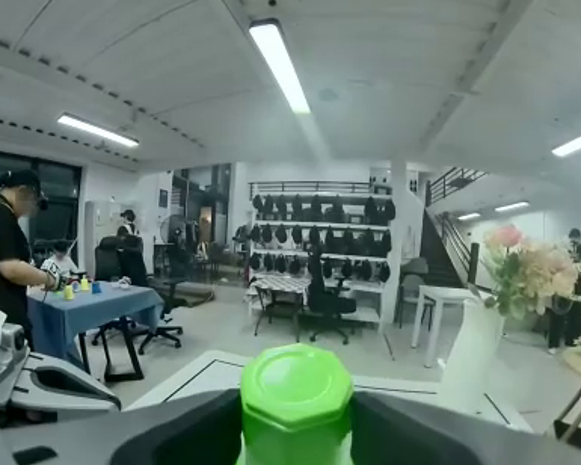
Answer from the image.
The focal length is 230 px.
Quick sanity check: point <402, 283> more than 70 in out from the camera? Yes
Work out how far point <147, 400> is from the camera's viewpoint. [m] 0.326 m
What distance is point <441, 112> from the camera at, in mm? 2438 mm
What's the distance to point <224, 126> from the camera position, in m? 3.483 m
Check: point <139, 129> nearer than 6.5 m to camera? Yes
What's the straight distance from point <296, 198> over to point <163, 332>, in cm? 238.8 cm
